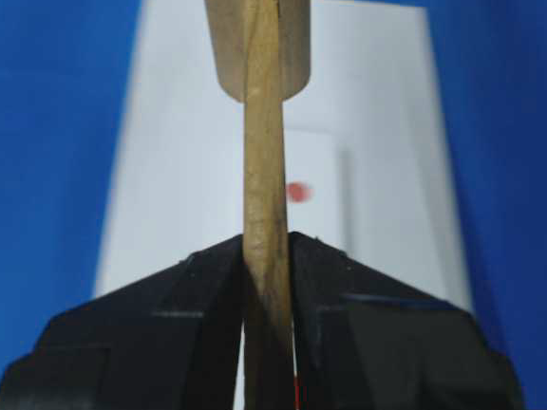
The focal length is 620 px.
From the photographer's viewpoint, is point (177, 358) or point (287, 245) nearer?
point (177, 358)

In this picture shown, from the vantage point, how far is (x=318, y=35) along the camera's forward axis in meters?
0.452

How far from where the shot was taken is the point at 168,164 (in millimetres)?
381

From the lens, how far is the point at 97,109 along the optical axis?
39.9 cm

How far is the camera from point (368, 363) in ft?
0.231

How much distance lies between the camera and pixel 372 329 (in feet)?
0.244

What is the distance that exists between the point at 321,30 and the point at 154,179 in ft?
0.574

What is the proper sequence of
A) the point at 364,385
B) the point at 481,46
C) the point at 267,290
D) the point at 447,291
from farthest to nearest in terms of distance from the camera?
the point at 481,46 > the point at 447,291 > the point at 267,290 > the point at 364,385

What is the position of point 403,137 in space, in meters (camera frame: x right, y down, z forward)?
(0.086, -0.045, 0.408)

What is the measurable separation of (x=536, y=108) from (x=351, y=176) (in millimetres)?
151

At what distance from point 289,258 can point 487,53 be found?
381 mm

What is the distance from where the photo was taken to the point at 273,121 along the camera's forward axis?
143mm

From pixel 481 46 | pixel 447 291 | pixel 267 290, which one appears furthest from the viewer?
pixel 481 46

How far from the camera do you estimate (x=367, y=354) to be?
2.81 inches

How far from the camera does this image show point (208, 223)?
1.188 feet

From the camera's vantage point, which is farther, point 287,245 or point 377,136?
point 377,136

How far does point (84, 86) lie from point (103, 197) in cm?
8.8

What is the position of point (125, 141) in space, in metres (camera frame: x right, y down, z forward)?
(-0.092, -0.040, 0.387)

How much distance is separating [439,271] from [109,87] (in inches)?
9.48

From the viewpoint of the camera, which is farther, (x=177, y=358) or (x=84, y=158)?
(x=84, y=158)

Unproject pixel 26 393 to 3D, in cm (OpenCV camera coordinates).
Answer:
(-2.6, 2.0, 6.4)

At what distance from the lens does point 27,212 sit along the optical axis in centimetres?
35.6

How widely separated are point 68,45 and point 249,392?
1.193ft
